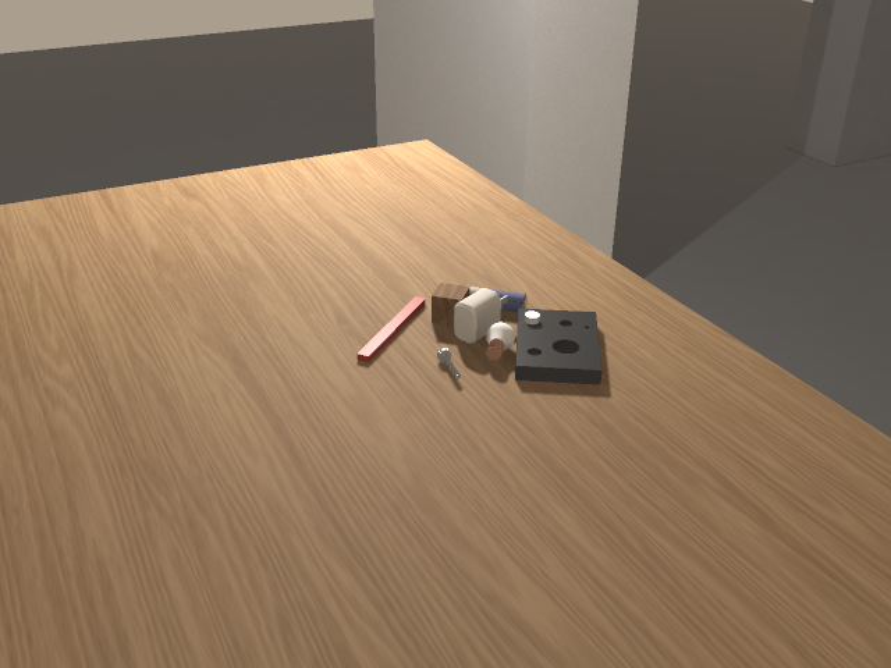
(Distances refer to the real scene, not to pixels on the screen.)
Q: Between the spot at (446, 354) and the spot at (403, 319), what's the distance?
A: Around 7 cm.
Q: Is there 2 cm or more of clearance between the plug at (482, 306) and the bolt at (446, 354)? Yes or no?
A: Yes.
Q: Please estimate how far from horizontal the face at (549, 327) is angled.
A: Around 0°.
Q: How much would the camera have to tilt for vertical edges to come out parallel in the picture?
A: Around 30°.
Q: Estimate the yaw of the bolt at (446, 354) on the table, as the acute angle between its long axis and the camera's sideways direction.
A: Around 72°.
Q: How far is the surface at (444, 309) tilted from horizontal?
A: Around 90°.
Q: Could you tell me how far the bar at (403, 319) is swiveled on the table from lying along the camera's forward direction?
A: Around 23°.
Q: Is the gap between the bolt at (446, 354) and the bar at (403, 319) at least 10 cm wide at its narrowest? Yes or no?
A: No.
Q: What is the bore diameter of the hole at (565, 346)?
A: Around 2 cm.
